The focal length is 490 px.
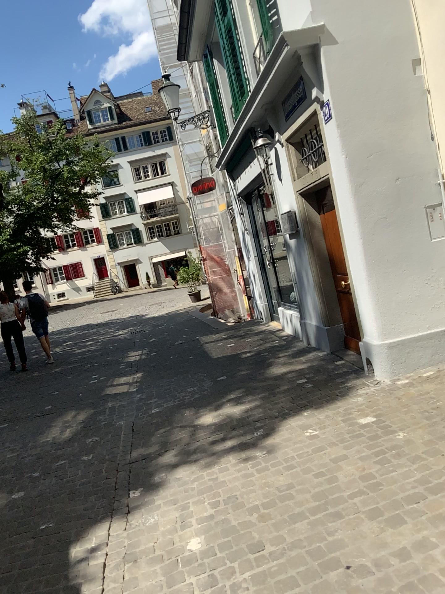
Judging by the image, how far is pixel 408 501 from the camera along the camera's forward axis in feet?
7.87

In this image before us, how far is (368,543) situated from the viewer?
7.16 ft

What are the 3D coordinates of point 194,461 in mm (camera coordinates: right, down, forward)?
(-209, 1210, 3584)

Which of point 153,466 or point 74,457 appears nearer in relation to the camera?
point 153,466

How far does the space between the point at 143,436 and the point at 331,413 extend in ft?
5.62

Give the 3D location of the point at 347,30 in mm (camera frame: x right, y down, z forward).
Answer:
(1039, -2213, 4117)

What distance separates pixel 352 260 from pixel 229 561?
278 centimetres

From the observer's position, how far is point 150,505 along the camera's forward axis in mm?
3086

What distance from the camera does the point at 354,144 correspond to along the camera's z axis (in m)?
4.18

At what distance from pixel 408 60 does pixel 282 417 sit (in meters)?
3.17

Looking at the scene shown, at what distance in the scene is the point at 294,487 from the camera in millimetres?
2814

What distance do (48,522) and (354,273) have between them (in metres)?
3.05

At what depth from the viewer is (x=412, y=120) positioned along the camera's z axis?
4.19 metres

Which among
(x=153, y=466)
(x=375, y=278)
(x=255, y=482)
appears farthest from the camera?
(x=375, y=278)

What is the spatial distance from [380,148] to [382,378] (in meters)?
1.98

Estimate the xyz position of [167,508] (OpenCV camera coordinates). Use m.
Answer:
(-0.34, 1.30, 3.00)

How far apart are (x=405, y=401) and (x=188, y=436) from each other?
1.78 meters

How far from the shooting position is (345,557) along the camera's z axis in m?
2.13

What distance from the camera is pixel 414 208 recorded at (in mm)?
4246

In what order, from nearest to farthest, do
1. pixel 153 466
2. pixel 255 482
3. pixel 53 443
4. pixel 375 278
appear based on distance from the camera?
pixel 255 482, pixel 153 466, pixel 375 278, pixel 53 443

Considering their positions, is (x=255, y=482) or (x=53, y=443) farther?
(x=53, y=443)

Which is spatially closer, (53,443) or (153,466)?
(153,466)

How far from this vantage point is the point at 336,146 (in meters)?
4.16
